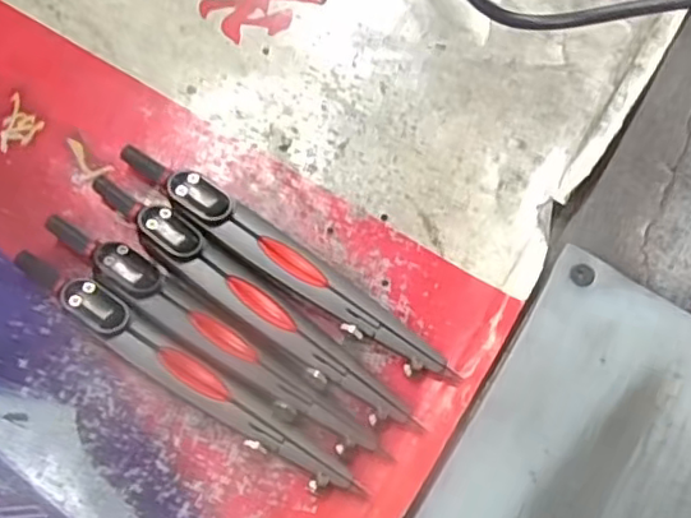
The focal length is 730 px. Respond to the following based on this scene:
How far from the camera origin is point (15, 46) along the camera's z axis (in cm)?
26.4

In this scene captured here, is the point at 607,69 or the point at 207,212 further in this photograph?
the point at 607,69

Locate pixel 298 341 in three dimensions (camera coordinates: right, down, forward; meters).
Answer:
(-0.015, 0.026, 0.229)

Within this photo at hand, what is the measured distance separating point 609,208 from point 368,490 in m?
0.126

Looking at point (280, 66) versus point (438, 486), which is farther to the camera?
point (280, 66)

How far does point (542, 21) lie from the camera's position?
0.236 metres

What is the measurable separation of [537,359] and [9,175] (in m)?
0.188

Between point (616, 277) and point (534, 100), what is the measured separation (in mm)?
70

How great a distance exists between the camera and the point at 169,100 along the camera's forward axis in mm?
258

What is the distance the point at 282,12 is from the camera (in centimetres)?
27.0

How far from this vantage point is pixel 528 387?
226mm

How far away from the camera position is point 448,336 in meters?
0.235

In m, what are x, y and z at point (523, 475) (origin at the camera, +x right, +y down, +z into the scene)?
(0.053, 0.065, 0.219)

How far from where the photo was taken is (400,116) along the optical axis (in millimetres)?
259

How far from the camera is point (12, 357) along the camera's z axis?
0.772ft

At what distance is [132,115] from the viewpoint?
25.6 centimetres

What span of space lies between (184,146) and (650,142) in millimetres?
165

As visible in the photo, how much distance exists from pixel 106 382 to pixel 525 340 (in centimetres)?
13.4

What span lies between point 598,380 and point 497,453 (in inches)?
1.56

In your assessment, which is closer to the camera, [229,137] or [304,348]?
[304,348]

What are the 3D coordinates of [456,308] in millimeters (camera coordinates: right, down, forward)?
(36, 16, 238)
